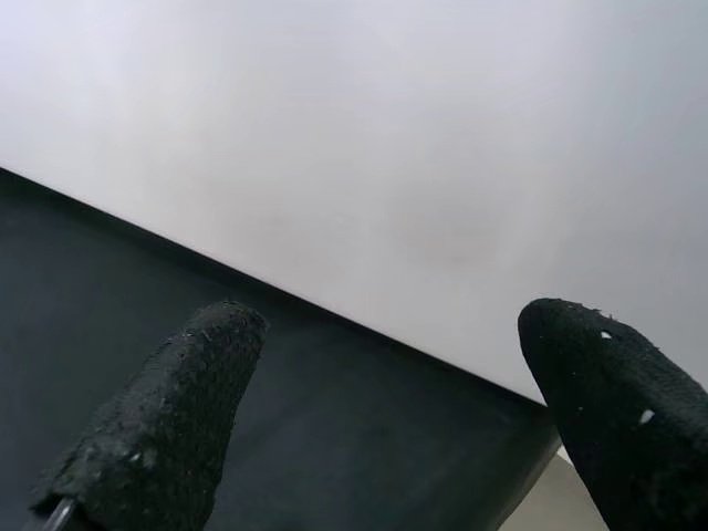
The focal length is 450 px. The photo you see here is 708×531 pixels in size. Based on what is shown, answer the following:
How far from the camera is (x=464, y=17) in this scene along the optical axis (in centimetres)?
17.1

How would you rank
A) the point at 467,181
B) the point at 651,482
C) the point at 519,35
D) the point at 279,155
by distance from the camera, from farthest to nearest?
the point at 279,155
the point at 467,181
the point at 519,35
the point at 651,482

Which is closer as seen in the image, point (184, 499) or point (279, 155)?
point (184, 499)

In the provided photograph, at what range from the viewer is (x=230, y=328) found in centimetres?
8.4

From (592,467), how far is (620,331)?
0.023 m

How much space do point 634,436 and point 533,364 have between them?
3.4 centimetres

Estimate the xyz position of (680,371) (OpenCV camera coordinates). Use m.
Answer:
(0.050, 0.016, 0.069)

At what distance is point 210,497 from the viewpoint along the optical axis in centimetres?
7.3

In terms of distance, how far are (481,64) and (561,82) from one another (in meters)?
0.031

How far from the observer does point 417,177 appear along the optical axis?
0.699ft

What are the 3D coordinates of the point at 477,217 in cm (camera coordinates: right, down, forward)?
(5.5, -2.2, 20.9)

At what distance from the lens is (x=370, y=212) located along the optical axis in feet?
0.774

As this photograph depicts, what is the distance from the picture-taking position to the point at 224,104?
0.240m

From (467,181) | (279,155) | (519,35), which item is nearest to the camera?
(519,35)

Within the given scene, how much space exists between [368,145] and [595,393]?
0.546ft

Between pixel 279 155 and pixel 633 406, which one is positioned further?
pixel 279 155

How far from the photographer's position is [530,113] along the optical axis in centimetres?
17.9

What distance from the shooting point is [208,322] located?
0.271ft

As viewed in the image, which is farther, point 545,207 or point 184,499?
point 545,207

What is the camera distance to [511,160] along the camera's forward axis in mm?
191

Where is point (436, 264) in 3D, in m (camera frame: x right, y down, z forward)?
(0.041, 0.000, 0.234)

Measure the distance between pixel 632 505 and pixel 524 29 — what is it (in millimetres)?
160

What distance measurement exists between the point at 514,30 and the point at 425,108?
45 millimetres
